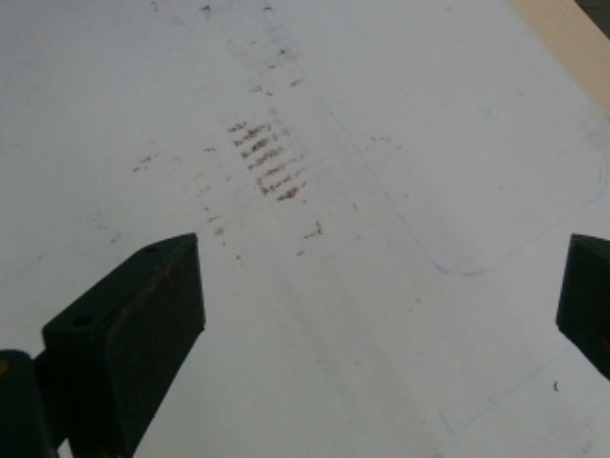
Measure how far the smudged mat @ (81, 115) and pixel (553, 275) are from each other. Roughly is fine.
roughly 14 in
the depth at the smudged mat @ (81, 115)? Roughly is fine.
roughly 13 in
how far away is pixel (69, 216) from the camera in this shot
Roughly is fine.
roughly 12 in
Work out how far pixel (559, 409) is from the camera's viewpoint. Roughly is fine.
roughly 10 in
is pixel (309, 348) nearer to camera compared to pixel (391, 56)
Reply YES or NO.
YES
Depth reading at pixel (483, 210)? Roughly is fine.
roughly 12 in
What's the z-distance of pixel (553, 275) from the camera? Roughly is fine.
roughly 11 in
